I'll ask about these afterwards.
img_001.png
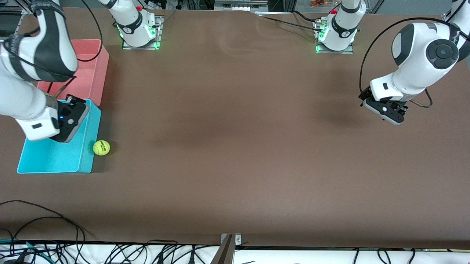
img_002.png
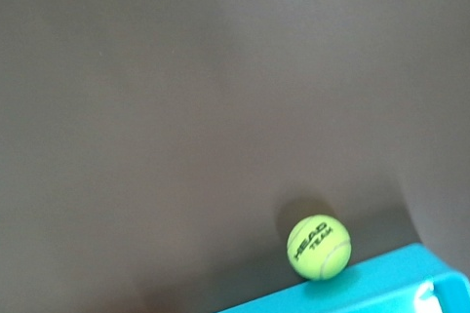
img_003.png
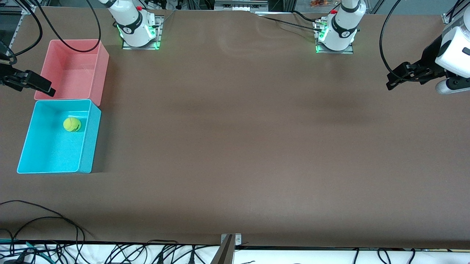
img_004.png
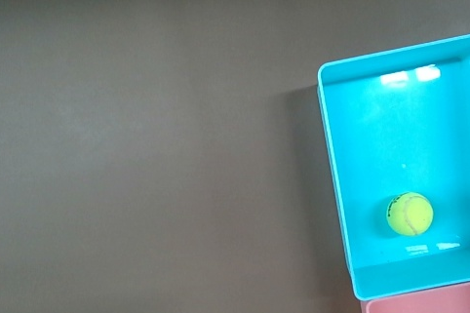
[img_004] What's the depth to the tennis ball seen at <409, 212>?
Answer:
542 millimeters
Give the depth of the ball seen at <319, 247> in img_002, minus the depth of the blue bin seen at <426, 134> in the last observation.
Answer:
-209 millimeters
